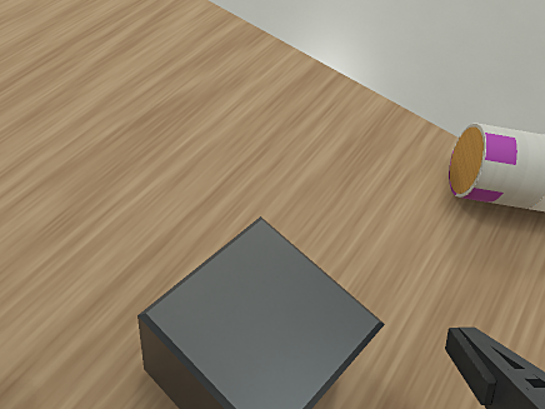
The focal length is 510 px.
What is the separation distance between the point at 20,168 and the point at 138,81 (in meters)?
0.057

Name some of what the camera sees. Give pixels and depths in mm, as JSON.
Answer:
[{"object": "battery", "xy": [539, 171], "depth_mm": 170}, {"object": "cube", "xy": [253, 343], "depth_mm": 104}]

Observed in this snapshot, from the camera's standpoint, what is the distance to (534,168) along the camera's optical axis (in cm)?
17.0

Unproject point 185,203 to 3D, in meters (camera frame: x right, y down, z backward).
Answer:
(-0.029, 0.000, -0.167)

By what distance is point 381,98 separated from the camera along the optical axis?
21.4 cm

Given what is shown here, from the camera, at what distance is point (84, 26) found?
8.27 inches

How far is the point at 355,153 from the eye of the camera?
19.3cm

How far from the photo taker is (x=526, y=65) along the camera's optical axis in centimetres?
24.6

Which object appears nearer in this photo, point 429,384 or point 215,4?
point 429,384

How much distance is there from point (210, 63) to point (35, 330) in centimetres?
12.5

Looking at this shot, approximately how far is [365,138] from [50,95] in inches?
4.68

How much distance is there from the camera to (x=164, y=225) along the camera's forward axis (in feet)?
0.528

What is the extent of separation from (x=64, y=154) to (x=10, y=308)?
0.056 meters

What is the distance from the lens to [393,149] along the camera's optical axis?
0.648 ft

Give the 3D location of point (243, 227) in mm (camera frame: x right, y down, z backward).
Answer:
(-10, 7, -166)

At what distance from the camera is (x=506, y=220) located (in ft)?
0.610
